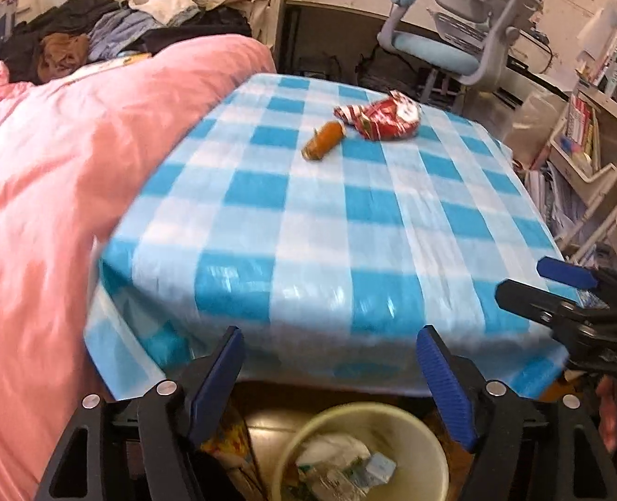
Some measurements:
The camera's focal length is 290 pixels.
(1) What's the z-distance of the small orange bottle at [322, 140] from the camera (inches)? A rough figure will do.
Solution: 12
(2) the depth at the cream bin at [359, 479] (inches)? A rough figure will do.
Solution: 14
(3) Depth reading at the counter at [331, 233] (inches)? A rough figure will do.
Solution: 9
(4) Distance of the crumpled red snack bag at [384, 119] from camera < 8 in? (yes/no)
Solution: no
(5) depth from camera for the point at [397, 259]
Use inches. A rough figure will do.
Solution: 9
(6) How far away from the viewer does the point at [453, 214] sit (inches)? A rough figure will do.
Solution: 11
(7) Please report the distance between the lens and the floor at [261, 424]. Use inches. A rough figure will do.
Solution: 19
